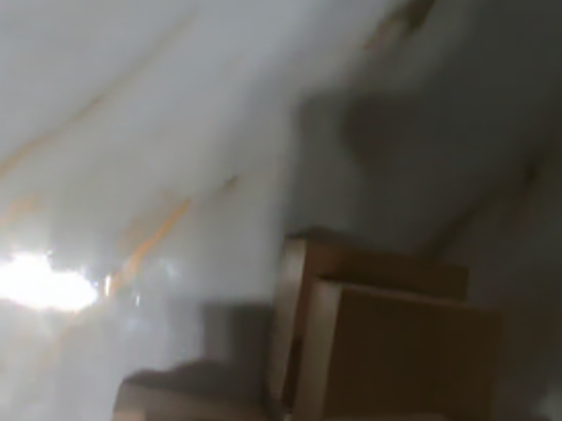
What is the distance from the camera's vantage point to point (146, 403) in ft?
1.06

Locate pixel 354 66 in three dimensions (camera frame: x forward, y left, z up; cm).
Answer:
(38.0, -3.0, 5.8)

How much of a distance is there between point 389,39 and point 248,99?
0.06 meters

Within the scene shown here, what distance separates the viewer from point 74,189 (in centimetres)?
36.3

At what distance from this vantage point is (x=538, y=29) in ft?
1.28

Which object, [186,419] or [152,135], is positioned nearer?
[186,419]

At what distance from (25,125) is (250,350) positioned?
126 millimetres

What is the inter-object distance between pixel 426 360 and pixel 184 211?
135 millimetres

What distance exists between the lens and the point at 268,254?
0.37 meters

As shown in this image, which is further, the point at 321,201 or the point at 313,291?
the point at 321,201

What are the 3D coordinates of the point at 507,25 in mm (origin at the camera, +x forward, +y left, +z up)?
(389, -92, 75)

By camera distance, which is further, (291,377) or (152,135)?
(152,135)

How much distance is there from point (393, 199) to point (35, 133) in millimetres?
146

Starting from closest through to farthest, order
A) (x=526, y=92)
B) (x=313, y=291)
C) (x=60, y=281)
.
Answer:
(x=313, y=291) → (x=60, y=281) → (x=526, y=92)

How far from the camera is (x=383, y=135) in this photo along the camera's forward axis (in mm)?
380

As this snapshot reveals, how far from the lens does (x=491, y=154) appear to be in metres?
0.39

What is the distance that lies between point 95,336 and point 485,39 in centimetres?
19.9

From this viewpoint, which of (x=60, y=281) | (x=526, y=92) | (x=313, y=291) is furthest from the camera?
(x=526, y=92)

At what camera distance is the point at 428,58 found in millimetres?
384

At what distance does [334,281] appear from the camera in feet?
1.01

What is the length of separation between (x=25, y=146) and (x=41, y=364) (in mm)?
86

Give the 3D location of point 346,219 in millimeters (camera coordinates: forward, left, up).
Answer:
(377, -27, -4)

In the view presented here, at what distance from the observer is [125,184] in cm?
36.5
